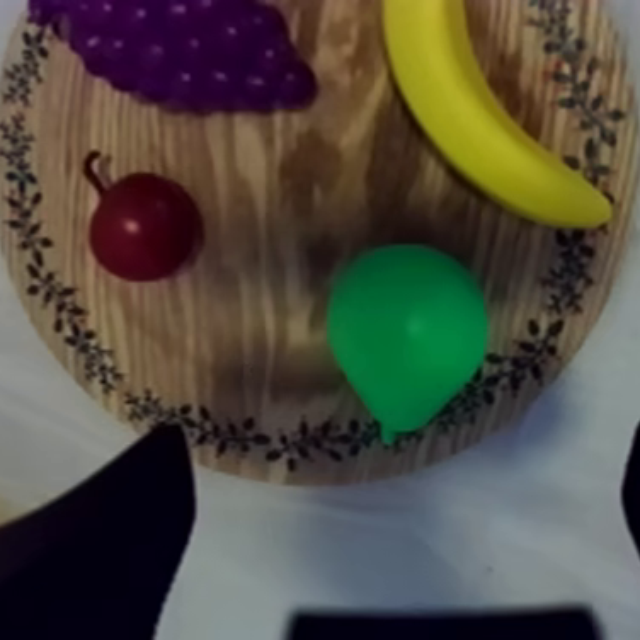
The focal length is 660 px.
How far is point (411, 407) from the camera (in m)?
0.286
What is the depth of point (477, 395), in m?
0.324
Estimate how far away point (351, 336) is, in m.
0.273
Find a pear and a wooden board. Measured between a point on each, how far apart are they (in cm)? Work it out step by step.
Pear: at (405, 332), depth ≈ 26.4 cm
Wooden board: at (257, 256), depth ≈ 32.0 cm
Gap in the image plane ≈ 8.2 cm
Depth gap = 32.0 - 26.4 = 5.6 cm
Total distance = √(gap in the image plane² + depth gap²) = √(8.2² + 5.6²) = 9.9 cm
